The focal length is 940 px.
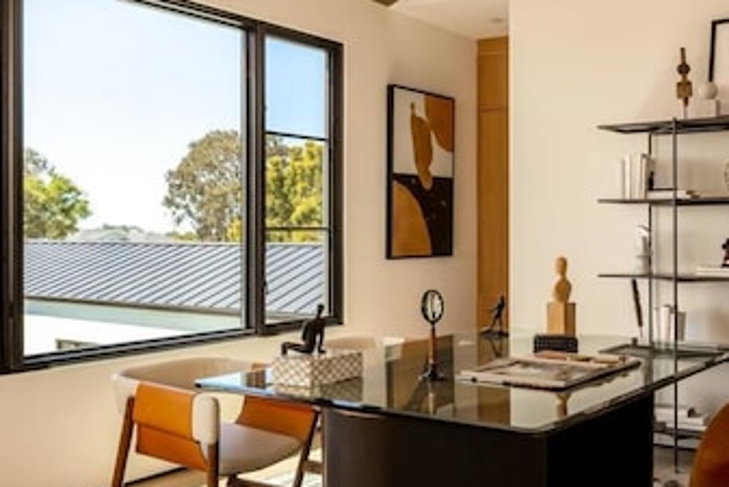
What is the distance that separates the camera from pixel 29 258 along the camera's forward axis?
439cm

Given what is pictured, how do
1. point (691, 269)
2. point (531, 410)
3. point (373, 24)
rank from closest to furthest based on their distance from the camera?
point (531, 410) → point (691, 269) → point (373, 24)

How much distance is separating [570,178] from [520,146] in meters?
0.40

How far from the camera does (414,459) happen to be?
2574 millimetres

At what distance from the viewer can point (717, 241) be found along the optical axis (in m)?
5.23

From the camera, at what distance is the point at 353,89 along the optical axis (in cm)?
615

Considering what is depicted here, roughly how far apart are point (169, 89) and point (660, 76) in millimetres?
2800

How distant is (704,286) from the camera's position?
5273mm

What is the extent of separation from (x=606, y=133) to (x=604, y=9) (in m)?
0.74

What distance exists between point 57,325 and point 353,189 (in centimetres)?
224

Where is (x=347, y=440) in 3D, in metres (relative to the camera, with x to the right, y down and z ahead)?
(-0.05, 0.55, 2.66)

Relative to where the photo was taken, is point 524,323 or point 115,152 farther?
point 524,323

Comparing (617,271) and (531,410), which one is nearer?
(531,410)

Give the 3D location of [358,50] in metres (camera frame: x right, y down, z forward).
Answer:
(-0.04, -1.27, 6.19)

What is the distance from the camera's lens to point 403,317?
21.7 feet

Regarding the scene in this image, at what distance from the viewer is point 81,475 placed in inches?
179

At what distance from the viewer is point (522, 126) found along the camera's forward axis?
591 centimetres

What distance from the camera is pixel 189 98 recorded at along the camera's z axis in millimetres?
5276

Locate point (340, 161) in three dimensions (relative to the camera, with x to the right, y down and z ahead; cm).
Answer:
(-15, -53, 606)

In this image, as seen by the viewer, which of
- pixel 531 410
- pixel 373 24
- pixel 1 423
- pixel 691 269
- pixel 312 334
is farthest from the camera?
pixel 373 24

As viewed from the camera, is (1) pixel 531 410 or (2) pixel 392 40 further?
(2) pixel 392 40

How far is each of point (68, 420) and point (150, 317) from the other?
0.80 meters

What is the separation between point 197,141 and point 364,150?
4.26 feet
